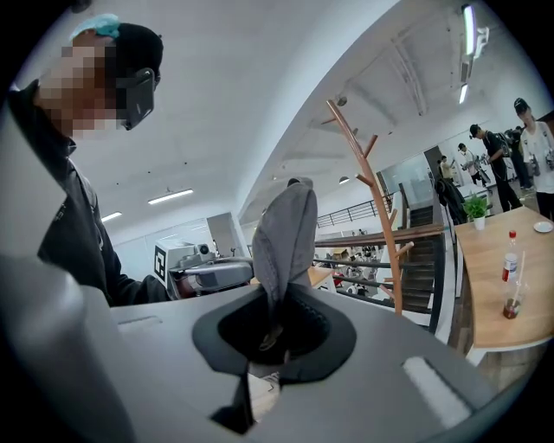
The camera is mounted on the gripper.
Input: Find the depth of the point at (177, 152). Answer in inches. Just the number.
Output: 96.5
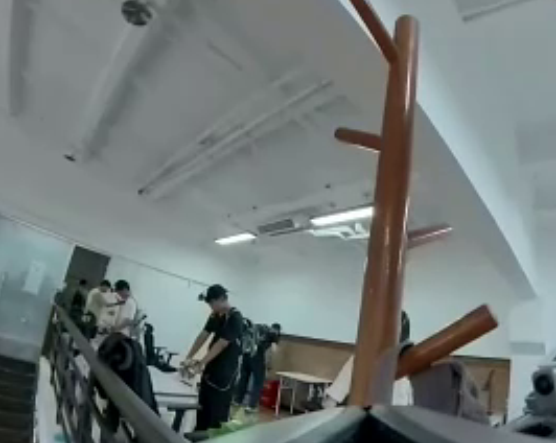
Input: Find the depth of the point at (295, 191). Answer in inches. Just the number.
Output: 175.5
